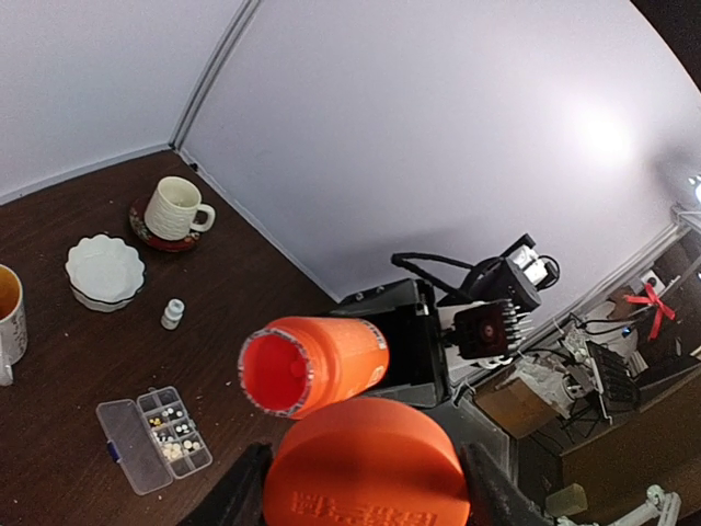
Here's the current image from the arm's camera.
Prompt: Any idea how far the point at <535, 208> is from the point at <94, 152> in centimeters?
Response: 95.1

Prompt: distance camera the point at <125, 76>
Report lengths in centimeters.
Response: 55.5

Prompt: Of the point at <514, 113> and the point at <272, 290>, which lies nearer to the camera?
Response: point at <514, 113>

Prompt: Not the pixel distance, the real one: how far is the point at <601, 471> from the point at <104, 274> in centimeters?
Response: 321.3

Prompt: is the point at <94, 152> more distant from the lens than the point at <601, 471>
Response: No

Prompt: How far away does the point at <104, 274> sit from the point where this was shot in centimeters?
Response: 51.0

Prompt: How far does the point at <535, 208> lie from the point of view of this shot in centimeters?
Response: 70.4

